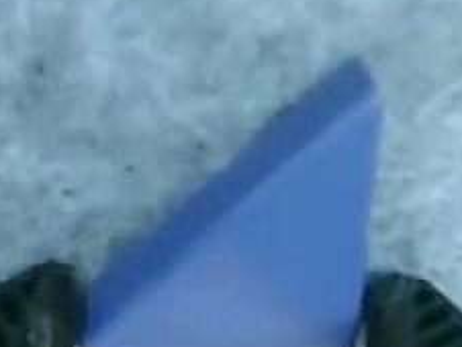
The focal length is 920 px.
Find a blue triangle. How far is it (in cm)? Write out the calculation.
Pixel: (227, 311)
Edges: (128, 251), (363, 285)
Apparent size = √((363 − 128)² + (285 − 251)²) = 237 px
Actual size ≈ 2.9 cm
Depth = focal length × actual size / apparent size = 920 × 2.9 / 237 = 11.3 cm
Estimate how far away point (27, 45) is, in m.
0.10
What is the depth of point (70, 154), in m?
0.11
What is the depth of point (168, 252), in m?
0.11
